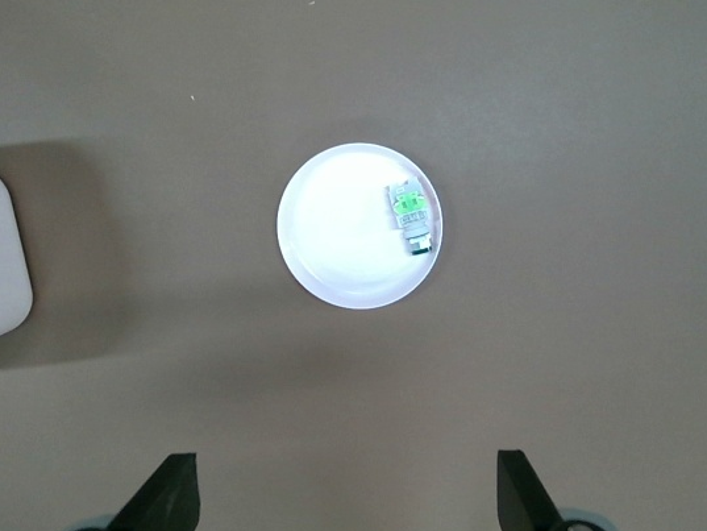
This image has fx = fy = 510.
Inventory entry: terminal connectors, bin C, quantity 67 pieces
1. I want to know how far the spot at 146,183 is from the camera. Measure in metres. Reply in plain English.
That's 0.597 metres.
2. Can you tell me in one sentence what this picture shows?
A round white dish with a small grey and green item on it sits on a plain greyish-brown surface, with two dark gripper fingers at the bottom edge.
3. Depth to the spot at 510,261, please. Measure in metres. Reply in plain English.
The spot at 510,261 sits about 0.578 metres away.
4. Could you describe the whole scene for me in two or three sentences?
The camera looks down on a plain greyish-brown surface with a round white dish near the middle, holding a small grey item with a bright green part. Part of a white, rounded-corner object shows at the left edge, casting a soft shadow. Two dark gripper fingers poke in from the bottom.
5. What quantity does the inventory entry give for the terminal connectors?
The entry gives a quantity of 67 pieces.
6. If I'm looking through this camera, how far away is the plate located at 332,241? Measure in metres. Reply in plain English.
Around 0.587 metres.
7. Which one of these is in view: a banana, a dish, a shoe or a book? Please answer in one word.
Dish
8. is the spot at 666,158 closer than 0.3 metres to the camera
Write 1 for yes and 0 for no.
0
